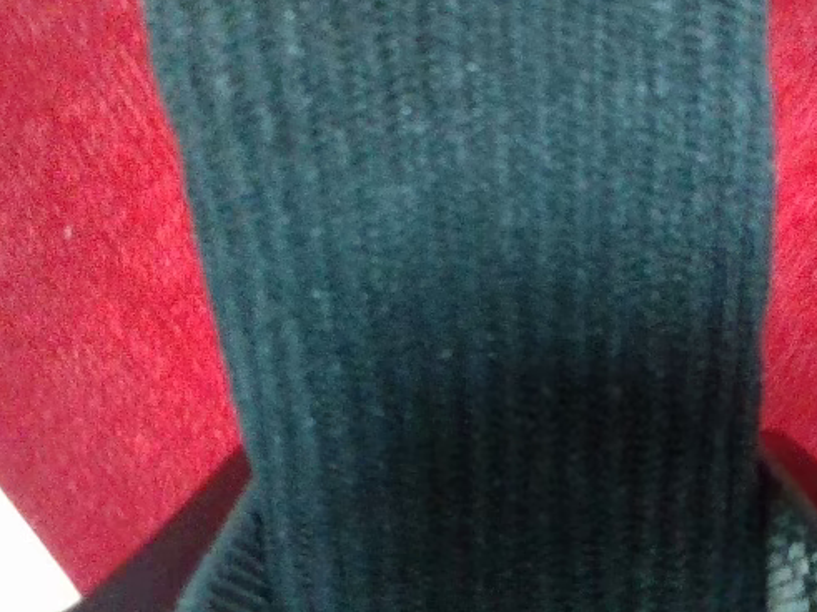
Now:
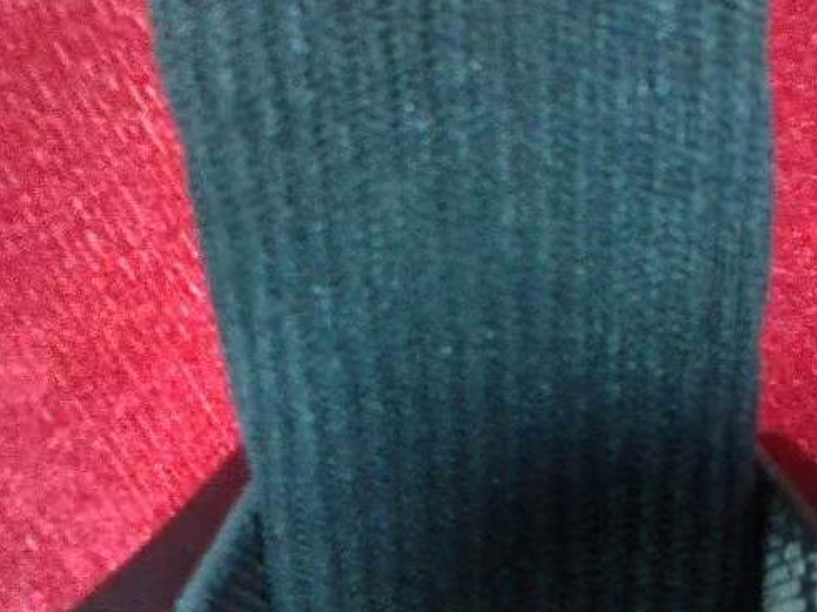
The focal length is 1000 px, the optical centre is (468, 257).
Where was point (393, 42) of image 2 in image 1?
moved
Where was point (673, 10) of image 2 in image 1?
moved
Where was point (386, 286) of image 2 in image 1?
moved
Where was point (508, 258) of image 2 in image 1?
moved
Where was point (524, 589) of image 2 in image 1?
moved
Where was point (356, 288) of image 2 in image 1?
moved
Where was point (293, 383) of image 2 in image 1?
moved
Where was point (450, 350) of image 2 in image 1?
moved
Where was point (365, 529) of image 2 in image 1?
moved
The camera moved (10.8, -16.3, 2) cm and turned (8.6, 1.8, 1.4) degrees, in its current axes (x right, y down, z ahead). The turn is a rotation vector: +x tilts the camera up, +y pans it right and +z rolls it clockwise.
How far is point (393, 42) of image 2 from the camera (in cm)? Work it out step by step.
Same point in image 1: it moved, so can't triangulate
Estimated depth ≈ 8.1 cm
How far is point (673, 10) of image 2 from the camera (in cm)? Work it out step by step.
Same point in image 1: it moved, so can't triangulate
Estimated depth ≈ 8.1 cm
